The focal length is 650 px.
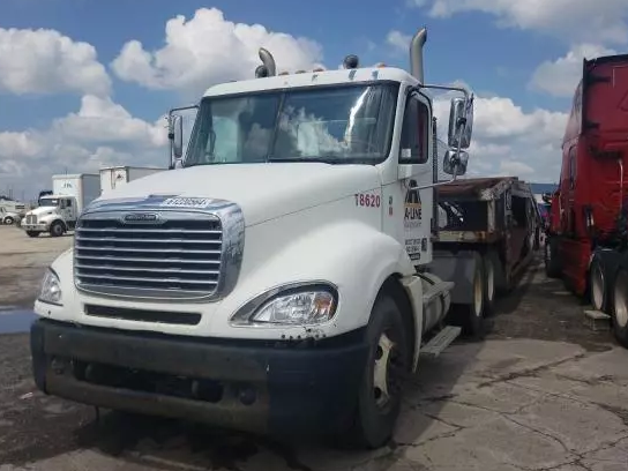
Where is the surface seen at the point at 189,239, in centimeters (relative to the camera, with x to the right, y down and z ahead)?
(-76, 2, 394)

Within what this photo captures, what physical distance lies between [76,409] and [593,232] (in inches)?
303

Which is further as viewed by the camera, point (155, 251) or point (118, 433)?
point (118, 433)

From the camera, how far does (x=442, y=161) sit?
600 centimetres

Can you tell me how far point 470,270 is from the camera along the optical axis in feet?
27.8

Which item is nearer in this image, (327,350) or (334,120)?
(327,350)

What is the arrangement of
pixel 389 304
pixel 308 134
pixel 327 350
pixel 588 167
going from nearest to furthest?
pixel 327 350, pixel 389 304, pixel 308 134, pixel 588 167

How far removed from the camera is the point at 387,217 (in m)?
5.30

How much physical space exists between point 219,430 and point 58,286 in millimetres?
1608

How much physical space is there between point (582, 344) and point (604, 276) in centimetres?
127

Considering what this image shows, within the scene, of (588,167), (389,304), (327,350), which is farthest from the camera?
(588,167)

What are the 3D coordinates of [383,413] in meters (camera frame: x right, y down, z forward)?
(0.49, 1.24, 4.51)

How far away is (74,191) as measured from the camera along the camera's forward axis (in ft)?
151

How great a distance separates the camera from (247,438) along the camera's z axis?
474cm

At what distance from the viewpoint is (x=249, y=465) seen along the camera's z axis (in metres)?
4.28

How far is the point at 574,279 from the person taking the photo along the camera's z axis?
1098 cm

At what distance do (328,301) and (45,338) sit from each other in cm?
197

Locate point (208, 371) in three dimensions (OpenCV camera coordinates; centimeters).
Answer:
(-61, 78, 370)

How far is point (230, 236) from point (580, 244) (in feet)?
27.1

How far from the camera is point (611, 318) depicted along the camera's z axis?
8.70 m

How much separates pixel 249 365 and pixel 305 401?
1.22 feet

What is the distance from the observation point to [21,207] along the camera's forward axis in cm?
6262
